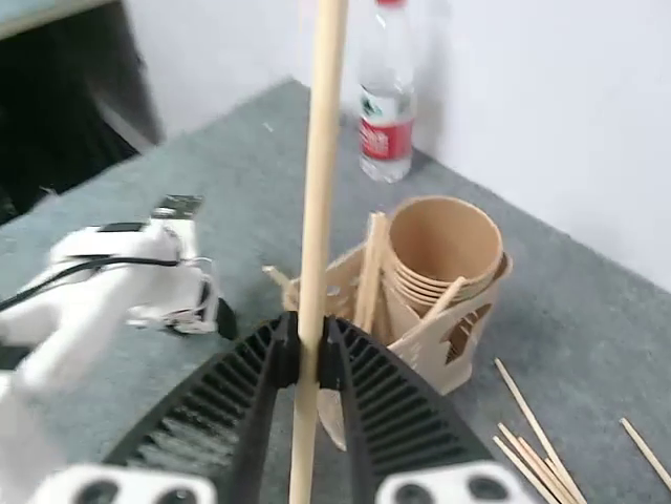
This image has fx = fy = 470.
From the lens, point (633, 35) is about 38 centimetres away.
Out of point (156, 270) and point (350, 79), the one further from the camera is point (350, 79).
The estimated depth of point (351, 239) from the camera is 55 centimetres.
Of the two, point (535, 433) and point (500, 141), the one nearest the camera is point (535, 433).
